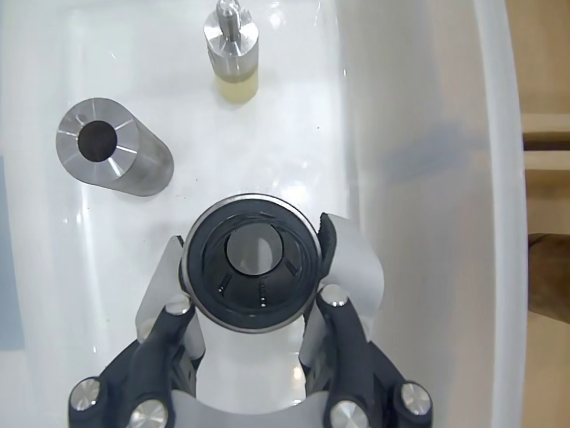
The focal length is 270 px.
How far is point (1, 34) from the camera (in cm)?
15.5
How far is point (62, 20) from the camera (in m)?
0.158
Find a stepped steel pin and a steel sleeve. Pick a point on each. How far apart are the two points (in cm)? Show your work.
Stepped steel pin: at (232, 48), depth ≈ 11.6 cm
Steel sleeve: at (114, 149), depth ≈ 11.9 cm
Gap in the image plane ≈ 6.9 cm
Depth gap = 11.9 − 11.6 = 0.3 cm
Total distance = √(gap in the image plane² + depth gap²) = √(6.9² + 0.3²) = 6.9 cm
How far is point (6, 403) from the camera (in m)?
0.168
